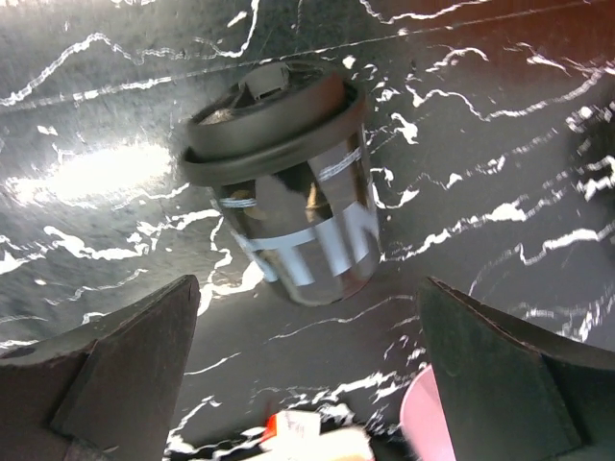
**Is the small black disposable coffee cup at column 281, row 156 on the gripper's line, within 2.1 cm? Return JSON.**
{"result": false}

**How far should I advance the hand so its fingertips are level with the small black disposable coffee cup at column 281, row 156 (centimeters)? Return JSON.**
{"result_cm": 3.4}

